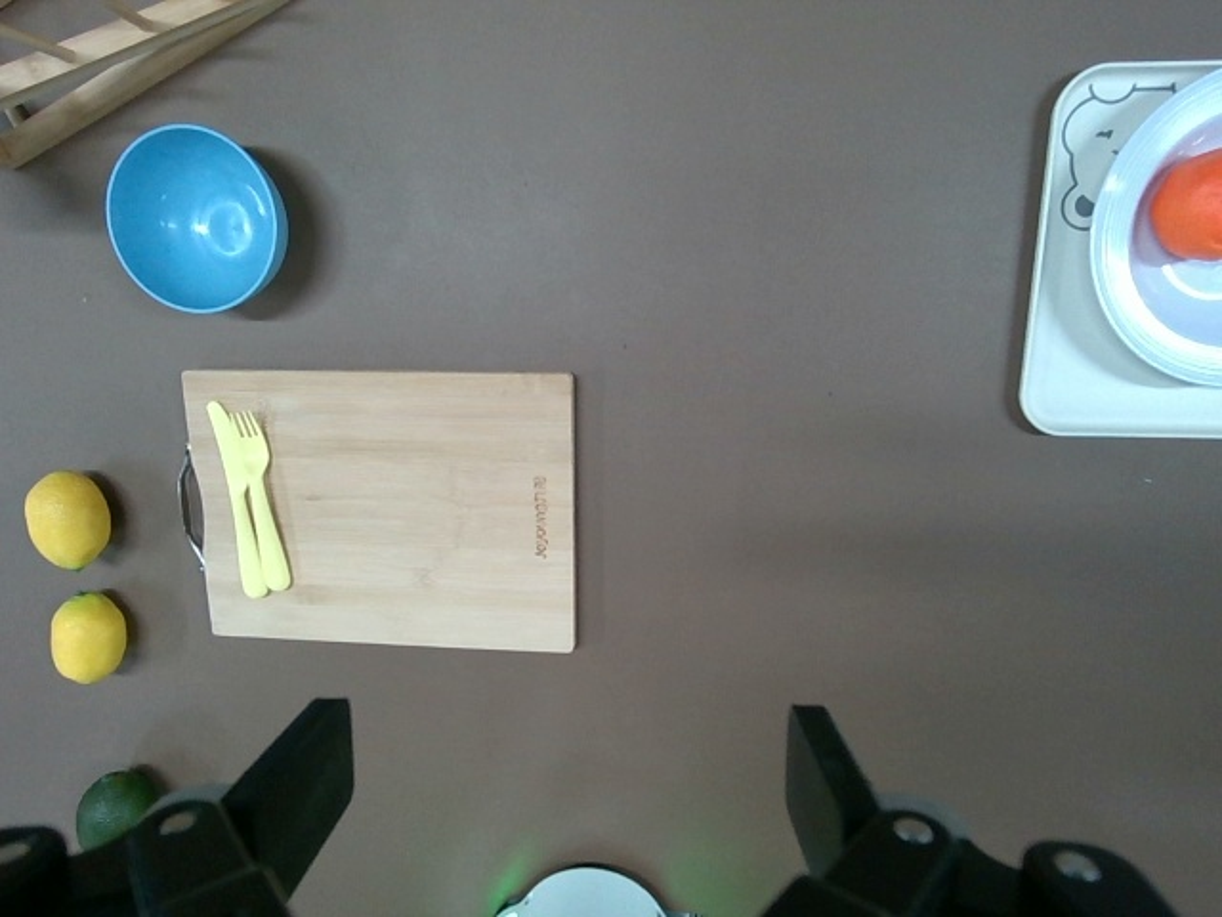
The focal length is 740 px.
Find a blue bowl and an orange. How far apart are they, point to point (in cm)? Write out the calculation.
Blue bowl: pixel (197, 224), depth ≈ 58.3 cm
Orange: pixel (1186, 205), depth ≈ 50.2 cm
Offset in the image plane ≈ 72.3 cm
Depth offset = 58.3 − 50.2 = 8.1 cm
Straight-line distance = √(offset in the image plane² + depth offset²) = √(72.3² + 8.1²) = 72.8 cm
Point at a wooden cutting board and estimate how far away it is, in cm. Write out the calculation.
Location: (422, 486)
Opposite edges: (201, 507), (573, 513)
Size in the image = √((573 − 201)² + (513 − 507)²) = 372 px
Real size ≈ 32.5 cm
Depth = focal length × real size ÷ size in the image = 740 × 32.5 ÷ 372 = 64.7 cm
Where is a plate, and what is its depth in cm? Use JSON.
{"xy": [1159, 300], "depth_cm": 55.4}
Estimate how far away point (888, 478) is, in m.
0.599
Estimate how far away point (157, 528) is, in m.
0.657
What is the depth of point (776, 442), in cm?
60.0
